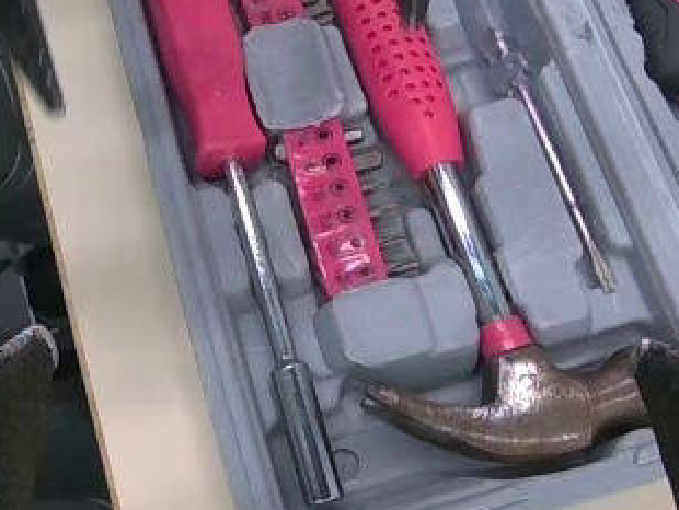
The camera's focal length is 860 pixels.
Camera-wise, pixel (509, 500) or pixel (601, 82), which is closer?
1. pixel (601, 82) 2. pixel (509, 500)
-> 2. pixel (509, 500)
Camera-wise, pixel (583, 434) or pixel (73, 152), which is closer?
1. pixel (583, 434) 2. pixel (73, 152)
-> 1. pixel (583, 434)
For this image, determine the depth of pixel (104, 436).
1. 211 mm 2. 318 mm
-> 1. 211 mm
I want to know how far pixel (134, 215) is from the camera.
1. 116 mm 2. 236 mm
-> 2. 236 mm
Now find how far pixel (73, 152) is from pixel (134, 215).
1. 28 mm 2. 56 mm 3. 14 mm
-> 1. 28 mm
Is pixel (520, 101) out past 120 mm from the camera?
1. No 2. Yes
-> 2. Yes
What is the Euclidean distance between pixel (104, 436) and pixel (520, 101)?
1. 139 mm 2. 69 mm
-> 1. 139 mm
